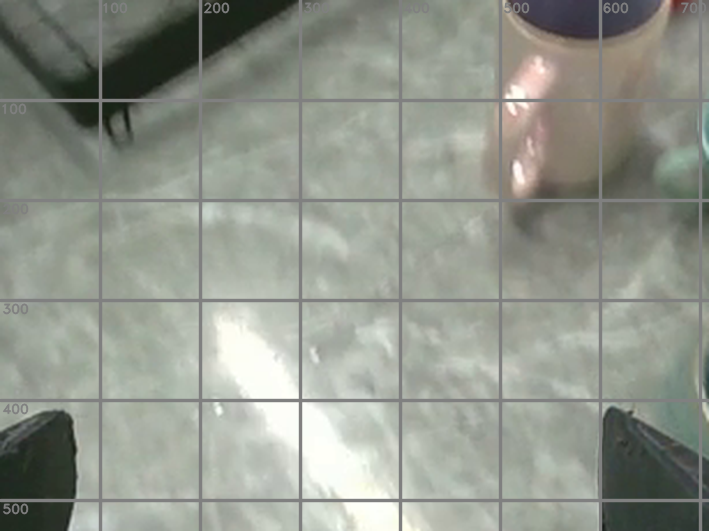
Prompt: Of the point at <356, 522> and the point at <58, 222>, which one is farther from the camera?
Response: the point at <58, 222>

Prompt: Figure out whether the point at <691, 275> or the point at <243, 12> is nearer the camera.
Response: the point at <691, 275>

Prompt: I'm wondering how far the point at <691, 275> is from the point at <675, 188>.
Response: roughly 0.049 m

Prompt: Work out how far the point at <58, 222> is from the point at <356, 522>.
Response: roughly 0.269 m

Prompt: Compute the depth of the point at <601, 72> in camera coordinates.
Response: roughly 0.459 m

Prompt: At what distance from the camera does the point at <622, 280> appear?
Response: roughly 0.504 m

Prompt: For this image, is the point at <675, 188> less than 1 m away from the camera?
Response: yep

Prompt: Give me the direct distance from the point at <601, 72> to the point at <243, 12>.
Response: roughly 0.246 m

